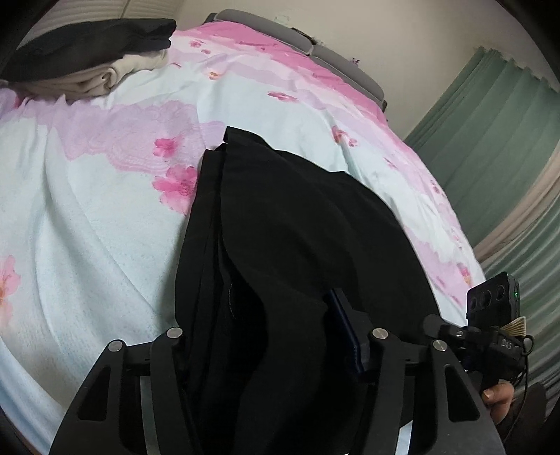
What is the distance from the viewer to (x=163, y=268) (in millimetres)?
98

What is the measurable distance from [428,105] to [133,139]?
2879 millimetres

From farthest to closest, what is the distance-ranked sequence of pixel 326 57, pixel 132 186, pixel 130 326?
pixel 326 57
pixel 132 186
pixel 130 326

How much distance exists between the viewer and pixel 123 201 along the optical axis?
0.108 metres

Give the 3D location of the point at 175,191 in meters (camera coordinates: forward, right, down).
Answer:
(0.131, -0.068, -0.031)

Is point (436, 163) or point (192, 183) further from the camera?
point (436, 163)

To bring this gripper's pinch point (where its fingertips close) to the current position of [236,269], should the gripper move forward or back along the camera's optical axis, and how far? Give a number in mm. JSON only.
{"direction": "back", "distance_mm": 20}

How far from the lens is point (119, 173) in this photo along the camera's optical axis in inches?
4.66

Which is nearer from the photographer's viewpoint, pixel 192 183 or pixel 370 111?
pixel 192 183

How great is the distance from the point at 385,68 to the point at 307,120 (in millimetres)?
2250

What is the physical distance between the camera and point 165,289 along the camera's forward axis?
93mm

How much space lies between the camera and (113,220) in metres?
0.099

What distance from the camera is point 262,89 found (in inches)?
13.79

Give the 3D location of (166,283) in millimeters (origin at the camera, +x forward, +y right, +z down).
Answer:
(95, -54, 23)

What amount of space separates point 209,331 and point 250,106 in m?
0.316

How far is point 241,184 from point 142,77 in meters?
0.273

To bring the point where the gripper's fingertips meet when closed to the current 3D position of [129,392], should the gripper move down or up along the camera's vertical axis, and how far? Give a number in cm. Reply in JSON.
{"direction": "down", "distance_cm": 1.8}

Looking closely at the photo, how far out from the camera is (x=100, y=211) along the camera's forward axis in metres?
0.097

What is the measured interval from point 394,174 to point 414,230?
0.140m

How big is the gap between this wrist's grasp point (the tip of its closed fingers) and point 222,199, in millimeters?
70

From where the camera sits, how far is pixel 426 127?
1758 mm

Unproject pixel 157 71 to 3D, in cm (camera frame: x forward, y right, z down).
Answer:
(23.4, -19.8, -27.6)

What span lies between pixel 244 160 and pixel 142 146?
9.2cm

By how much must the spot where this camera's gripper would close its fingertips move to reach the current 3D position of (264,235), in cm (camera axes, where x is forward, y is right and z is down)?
(0.5, -0.8, -3.6)

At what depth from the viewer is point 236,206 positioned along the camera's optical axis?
13.9 centimetres

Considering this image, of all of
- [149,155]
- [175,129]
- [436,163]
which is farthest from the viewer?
[436,163]
